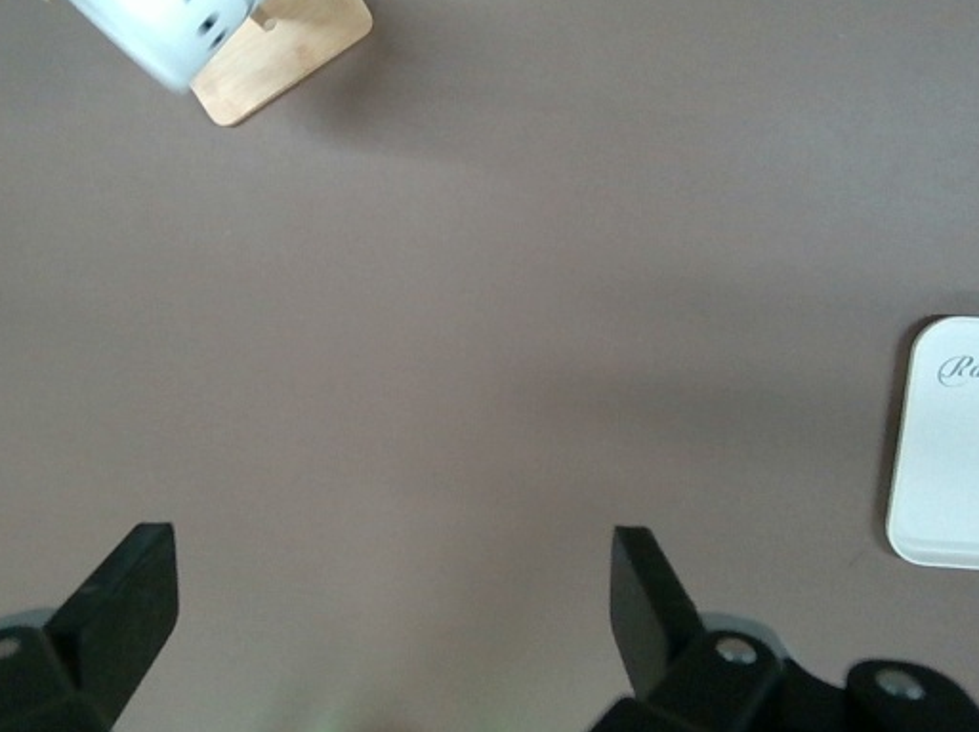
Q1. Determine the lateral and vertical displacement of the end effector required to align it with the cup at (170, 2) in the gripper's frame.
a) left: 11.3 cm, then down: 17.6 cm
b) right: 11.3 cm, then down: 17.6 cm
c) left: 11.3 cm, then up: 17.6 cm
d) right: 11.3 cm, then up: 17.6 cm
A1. c

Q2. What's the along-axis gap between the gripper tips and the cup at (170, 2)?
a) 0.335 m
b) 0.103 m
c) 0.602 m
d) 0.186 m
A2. d

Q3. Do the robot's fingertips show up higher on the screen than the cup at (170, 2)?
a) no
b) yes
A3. a

